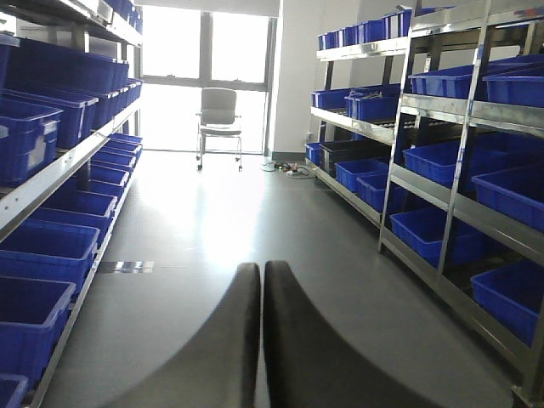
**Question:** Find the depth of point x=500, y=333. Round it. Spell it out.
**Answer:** One hundred sixty-one centimetres

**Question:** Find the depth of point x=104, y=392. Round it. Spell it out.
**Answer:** One hundred thirty-nine centimetres

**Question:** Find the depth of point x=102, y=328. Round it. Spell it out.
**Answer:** One hundred seventy-two centimetres

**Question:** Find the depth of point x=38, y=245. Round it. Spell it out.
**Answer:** One hundred seventy centimetres

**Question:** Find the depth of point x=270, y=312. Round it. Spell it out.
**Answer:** Ten centimetres

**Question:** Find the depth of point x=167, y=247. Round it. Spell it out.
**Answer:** Two hundred fifty-four centimetres

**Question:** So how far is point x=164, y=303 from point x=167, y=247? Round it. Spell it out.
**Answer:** Sixty-four centimetres

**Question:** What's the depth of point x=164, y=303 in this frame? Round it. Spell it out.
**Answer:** One hundred ninety-three centimetres

